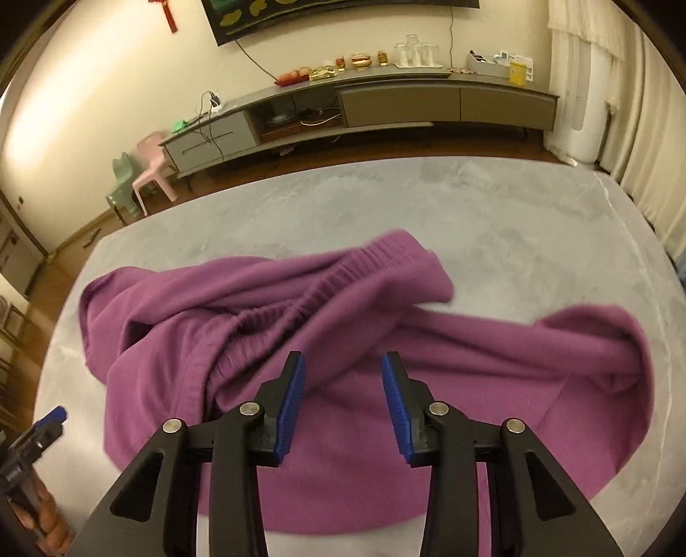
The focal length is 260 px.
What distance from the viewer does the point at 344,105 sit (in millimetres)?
1035

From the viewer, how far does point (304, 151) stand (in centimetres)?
143.3

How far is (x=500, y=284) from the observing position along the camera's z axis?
0.872 ft

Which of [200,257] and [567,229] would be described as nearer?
[567,229]

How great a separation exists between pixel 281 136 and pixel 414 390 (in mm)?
1481

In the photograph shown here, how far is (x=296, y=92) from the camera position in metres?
1.059

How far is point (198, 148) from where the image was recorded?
1.213 meters

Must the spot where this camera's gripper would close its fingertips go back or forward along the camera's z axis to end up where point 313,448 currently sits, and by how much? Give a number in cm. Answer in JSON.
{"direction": "forward", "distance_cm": 4.6}

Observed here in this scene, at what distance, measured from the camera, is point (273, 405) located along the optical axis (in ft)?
0.261

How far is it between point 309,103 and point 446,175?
1249mm

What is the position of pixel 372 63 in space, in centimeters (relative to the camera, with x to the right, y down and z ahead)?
(16.8, -133.4, 112.0)

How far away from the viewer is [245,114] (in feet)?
3.517

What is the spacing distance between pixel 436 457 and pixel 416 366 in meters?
0.146

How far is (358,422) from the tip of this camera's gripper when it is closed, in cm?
8.5

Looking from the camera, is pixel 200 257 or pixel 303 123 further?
pixel 303 123

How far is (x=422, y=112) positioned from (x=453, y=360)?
1.276 metres

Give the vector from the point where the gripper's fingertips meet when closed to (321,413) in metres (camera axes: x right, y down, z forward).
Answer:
(-0.019, 0.061, 0.062)

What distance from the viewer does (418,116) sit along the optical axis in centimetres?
105.1

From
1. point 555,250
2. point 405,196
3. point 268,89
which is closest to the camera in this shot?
point 555,250

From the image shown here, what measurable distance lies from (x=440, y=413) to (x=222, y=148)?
1599 mm

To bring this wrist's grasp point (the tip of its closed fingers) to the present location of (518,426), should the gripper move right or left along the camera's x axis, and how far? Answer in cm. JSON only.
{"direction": "right", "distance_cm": 5.4}

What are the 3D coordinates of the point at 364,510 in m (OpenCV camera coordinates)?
(0.015, 0.158, 0.140)

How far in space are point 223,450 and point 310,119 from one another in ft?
5.117

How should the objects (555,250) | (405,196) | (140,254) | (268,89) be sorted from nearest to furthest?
(555,250), (405,196), (140,254), (268,89)

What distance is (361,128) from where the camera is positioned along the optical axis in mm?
1139

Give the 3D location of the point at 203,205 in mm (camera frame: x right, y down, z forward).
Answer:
(-310, -184, 499)

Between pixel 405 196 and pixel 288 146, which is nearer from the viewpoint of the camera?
pixel 405 196
